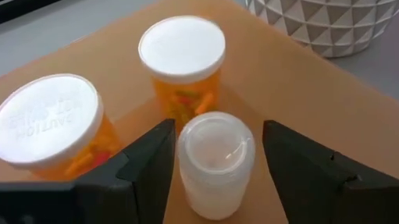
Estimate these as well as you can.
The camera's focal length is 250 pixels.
1. In gripper coordinates, how is the slim bottle at (214,176) offset from the fingertips in mm? Digits only. Positive means right and down and forward.
[-4, 11, -17]
2. Could you tell me how far to the left or right the wide bottles at (44,118) is from the fingers in mm? Digits only. Positive means right.
-74
